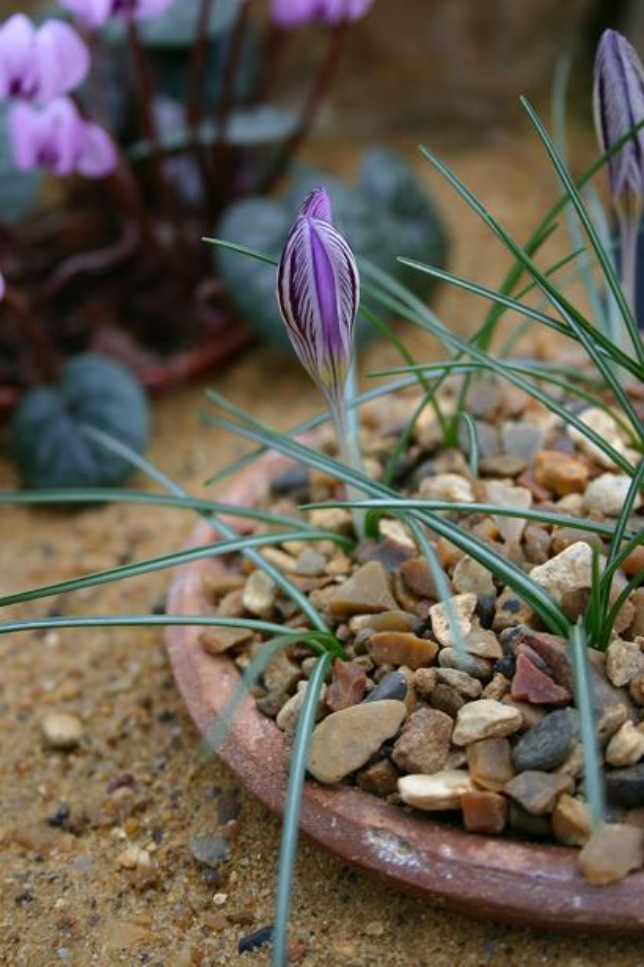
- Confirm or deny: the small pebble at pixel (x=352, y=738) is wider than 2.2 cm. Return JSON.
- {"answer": false}
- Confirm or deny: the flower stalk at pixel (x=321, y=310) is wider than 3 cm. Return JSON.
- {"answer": false}
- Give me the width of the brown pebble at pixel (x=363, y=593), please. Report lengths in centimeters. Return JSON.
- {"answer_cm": 1.0}
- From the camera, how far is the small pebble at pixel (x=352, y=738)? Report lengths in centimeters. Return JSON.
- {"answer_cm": 38.7}
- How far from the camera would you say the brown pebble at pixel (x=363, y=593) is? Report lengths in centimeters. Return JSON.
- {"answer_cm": 41.9}
